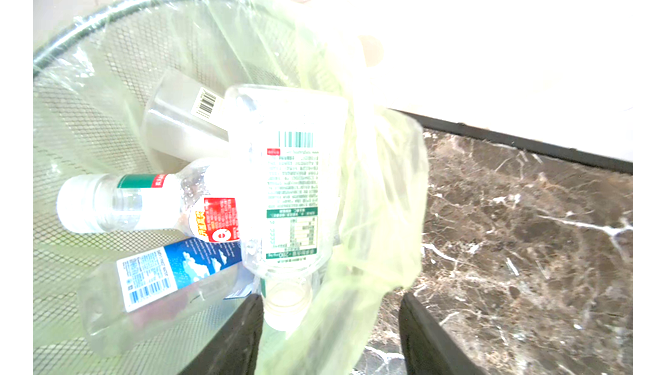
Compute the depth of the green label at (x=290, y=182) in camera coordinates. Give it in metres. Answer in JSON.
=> {"result_m": 0.100}
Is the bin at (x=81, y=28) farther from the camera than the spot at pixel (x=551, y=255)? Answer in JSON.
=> {"result": false}
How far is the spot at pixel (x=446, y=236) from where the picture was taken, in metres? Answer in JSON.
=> {"result_m": 0.351}
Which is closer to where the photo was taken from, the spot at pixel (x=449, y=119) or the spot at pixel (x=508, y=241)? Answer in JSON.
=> {"result": "spot at pixel (x=508, y=241)"}
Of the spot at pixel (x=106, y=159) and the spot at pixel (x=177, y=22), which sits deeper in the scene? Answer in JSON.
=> {"result": "spot at pixel (x=106, y=159)"}
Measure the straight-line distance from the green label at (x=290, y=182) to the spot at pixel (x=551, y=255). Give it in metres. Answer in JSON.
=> {"result_m": 0.441}
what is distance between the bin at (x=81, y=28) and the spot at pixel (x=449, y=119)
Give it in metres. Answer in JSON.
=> {"result_m": 0.493}
